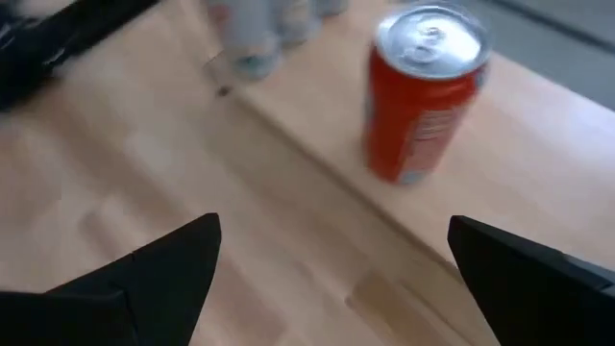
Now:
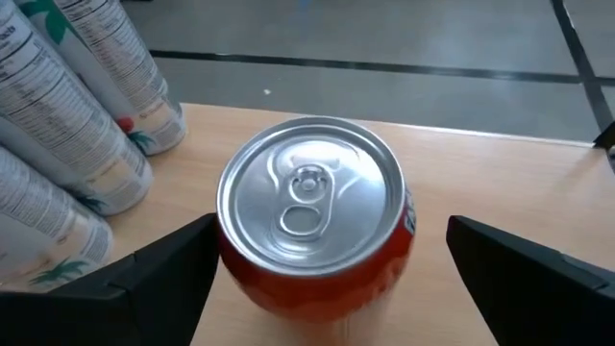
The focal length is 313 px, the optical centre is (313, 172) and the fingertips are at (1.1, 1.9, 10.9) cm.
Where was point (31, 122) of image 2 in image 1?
out of view
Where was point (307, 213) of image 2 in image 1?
[425, 52]
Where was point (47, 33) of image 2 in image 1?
out of view
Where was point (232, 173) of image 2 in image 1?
[398, 16]
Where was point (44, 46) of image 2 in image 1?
out of view
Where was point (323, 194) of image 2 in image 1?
[437, 45]
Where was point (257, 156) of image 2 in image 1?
[412, 14]
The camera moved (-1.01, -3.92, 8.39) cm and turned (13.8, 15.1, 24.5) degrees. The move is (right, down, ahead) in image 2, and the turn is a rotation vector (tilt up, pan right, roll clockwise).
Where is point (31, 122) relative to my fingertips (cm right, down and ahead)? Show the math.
Match in image 1: out of view, so can't triangulate
Depth by eye ≈ 15.8 cm
Right of the camera ≈ -14.5 cm
Down from the camera ≈ -2.6 cm
From the fingertips = (right, down, depth) - fingertips = (-14.5, -2.6, 15.8) - (1.1, 1.9, 10.9) = (-15.6, -4.5, 4.9) cm
Is that point where the fingertips would close? no
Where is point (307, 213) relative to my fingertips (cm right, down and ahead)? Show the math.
Match in image 1: (425, 52)
Lens distortion: small
Without the rotation = (425, 52) rotated by (-13.8, -15.1, -24.5) degrees = (298, 119)
Parallax in y = 119 - 213 = -94 px
Pixels from centre = 119 - 172 = -53 px
Depth = (focal length × move down - pixels from centre × move ahead) / parallax = (313 × (-3.92) - (-53) × 8.39) / (-94) = (-1226.96 - (-444.67)) / (-94) = -782.29 / (-94) = 8.3 cm
Right of the camera = (x - centre x) × depth / focal length = (307 - 313) × 8.3 / 313 = -0.2 cm
Down from the camera = (y - centre y) × depth / focal length = (213 - 172) × 8.3 / 313 = 1.1 cm
From the fingertips = (right, down, depth) - fingertips = (-0.2, 1.1, 8.3) - (1.1, 1.9, 10.9) = (-1.3, -0.8, -2.6) cm
Is that point where the fingertips would close? maybe
